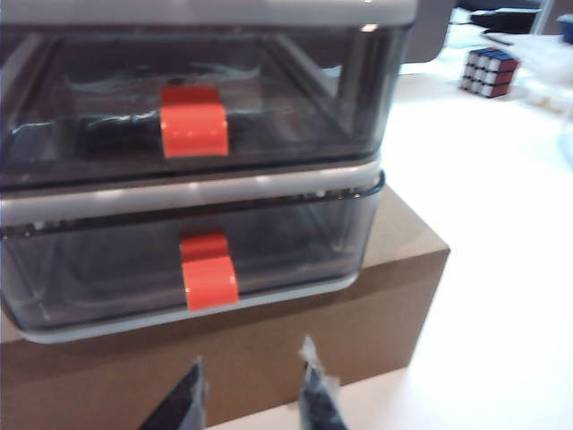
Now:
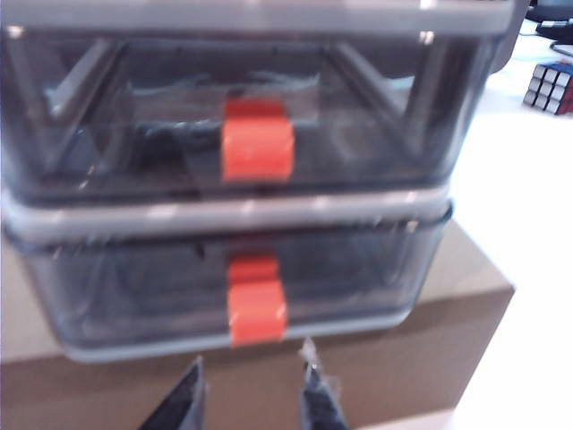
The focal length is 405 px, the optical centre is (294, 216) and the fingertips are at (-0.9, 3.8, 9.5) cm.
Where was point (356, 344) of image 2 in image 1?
[310, 310]
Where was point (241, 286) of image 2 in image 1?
[194, 261]
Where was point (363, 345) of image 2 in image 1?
[317, 310]
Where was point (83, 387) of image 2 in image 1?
[49, 369]
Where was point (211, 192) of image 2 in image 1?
[155, 174]
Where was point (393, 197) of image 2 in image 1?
[330, 172]
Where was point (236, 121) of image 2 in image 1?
[173, 107]
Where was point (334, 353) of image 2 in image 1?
[290, 319]
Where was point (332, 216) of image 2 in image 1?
[276, 192]
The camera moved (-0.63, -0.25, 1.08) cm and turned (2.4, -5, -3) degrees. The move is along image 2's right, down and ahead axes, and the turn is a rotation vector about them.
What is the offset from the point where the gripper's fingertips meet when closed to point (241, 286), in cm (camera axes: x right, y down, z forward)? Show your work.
Same point in image 1: (194, 261)
Lens distortion: small, but there's too little parallax to triangulate reliably
Depth by eye ≈ 13.0 cm
Right of the camera = (x - centre x) * depth / focal length = (241 - 294) * 13.0 / 405 = -1.7 cm
Down from the camera = (y - centre y) * depth / focal length = (286 - 216) * 13.0 / 405 = 2.2 cm
From the fingertips = (right, down, depth) - fingertips = (-1.7, 2.2, 13.0) - (-0.9, 3.8, 9.5) = (-0.8, -1.6, 3.5) cm
Between the fingers? no
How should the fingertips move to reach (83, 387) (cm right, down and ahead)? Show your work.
Same point in image 1: (49, 369)
Lens distortion: small
Corrected for the turn = (49, 369) rotated by (-2.4, 5, 3) degrees = (84, 369)
Shift in y = 369 - 387 = -18 px
Pixels from centre = 369 - 216 = 153 px
Depth = (focal length * move down - pixels from centre * move ahead) / shift = (405 * (-0.25) - 153 * 1.08) / (-18) = (-101.25 - 165.24) / (-18) = -266.49 / (-18) = 14.8 cm
Right of the camera = (x - centre x) * depth / focal length = (83 - 294) * 14.8 / 405 = -7.7 cm
Down from the camera = (y - centre y) * depth / focal length = (387 - 216) * 14.8 / 405 = 6.2 cm
From the fingertips = (right, down, depth) - fingertips = (-7.7, 6.2, 14.8) - (-0.9, 3.8, 9.5) = (-6.8, 2.4, 5.3) cm
Between the fingers? no
